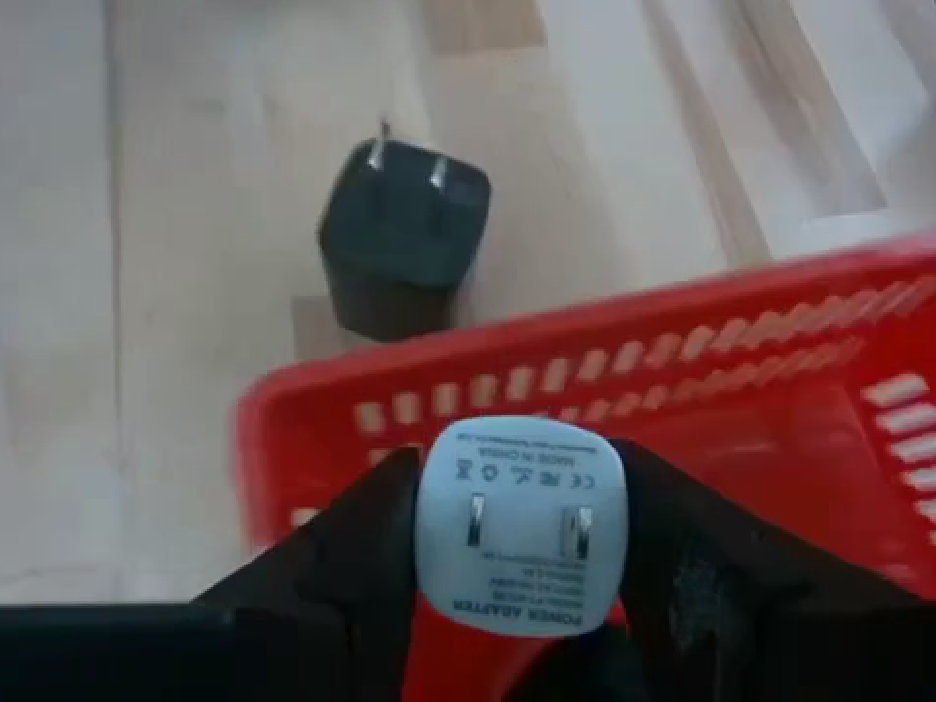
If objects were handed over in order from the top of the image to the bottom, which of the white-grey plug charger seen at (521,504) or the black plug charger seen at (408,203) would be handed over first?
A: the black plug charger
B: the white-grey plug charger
A: the black plug charger
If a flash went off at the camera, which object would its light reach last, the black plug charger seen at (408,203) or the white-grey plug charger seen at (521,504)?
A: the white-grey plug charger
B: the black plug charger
B: the black plug charger
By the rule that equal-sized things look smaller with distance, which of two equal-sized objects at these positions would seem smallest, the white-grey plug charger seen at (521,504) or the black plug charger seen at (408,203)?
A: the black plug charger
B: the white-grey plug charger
A: the black plug charger
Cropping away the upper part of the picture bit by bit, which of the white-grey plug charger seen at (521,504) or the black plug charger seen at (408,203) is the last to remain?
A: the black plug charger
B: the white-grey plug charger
B: the white-grey plug charger
